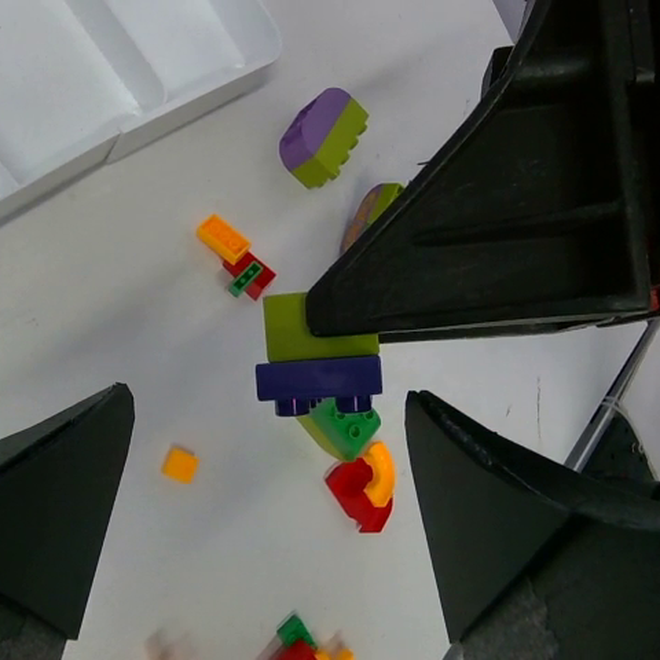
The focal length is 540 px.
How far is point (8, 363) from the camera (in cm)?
28.4
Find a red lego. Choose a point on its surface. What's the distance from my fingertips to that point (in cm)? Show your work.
Where the fingertips would meet: at (266, 397), depth ≈ 14.9 cm
Red lego: at (347, 480), depth ≈ 37.0 cm
Ahead = object depth - fingertip depth = 37.0 - 14.9 = 22.1 cm
Right of the fingertips ≈ 4.6 cm
Down from the fingertips ≈ 8.4 cm
Distance = √(ahead² + right² + down²) = √(22.1² + 4.6² + 8.4²) = 24.1 cm
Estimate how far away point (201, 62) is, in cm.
36.0
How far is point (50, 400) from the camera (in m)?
0.29
